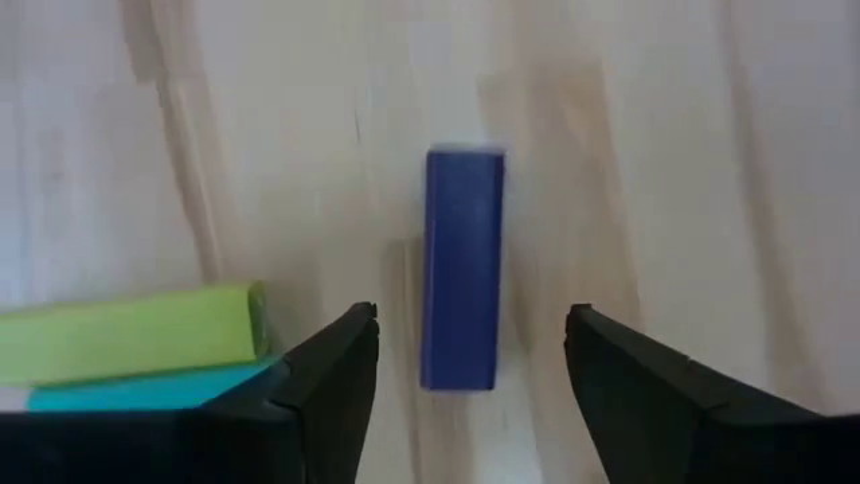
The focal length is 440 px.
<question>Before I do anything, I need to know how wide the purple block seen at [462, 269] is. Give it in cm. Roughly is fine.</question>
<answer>I'd estimate 2 cm.</answer>
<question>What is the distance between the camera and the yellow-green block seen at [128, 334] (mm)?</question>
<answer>131 mm, roughly.</answer>
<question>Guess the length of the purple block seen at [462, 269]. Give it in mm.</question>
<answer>It comes to about 74 mm.</answer>
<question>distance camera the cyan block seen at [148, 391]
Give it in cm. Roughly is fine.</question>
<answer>Its depth is about 13 cm.</answer>
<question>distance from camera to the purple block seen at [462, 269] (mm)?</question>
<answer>132 mm or so.</answer>
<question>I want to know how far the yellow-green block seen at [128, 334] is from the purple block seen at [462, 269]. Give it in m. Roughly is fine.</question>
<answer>I'd say 0.10 m.</answer>
